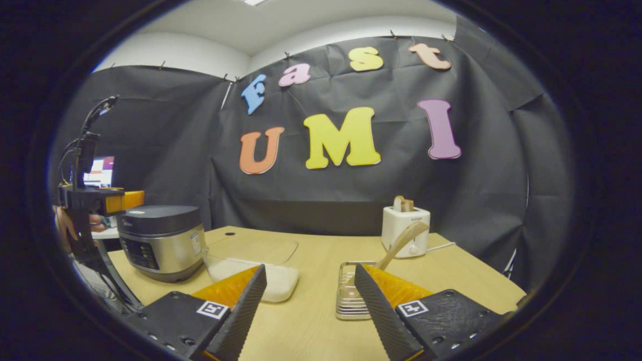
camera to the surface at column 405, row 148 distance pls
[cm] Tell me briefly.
About 68.7 centimetres from the camera.
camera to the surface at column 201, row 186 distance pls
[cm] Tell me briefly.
About 102.9 centimetres from the camera.
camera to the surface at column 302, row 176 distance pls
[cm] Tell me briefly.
About 86.6 centimetres from the camera.
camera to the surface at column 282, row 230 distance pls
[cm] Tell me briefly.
About 90.0 centimetres from the camera.
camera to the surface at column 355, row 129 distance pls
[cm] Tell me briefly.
About 77.6 centimetres from the camera.
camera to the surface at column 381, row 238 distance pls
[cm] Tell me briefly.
About 70.3 centimetres from the camera.
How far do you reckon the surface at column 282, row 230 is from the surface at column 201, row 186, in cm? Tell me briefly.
About 67.3 centimetres.
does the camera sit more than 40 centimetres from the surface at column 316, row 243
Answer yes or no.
Yes.
